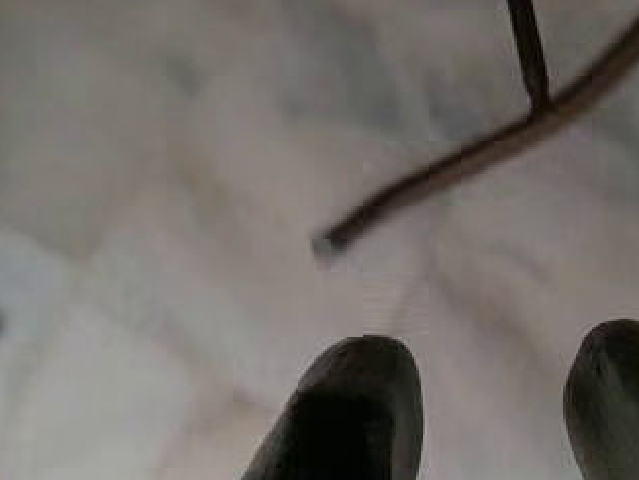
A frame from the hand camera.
<question>Which is closer to where the photo was taken from, the point at column 542, row 472 or the pale floor at column 84, row 123? Answer null if you can't see it.</question>
<answer>the point at column 542, row 472</answer>
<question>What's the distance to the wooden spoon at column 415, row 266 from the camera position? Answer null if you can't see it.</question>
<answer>null</answer>
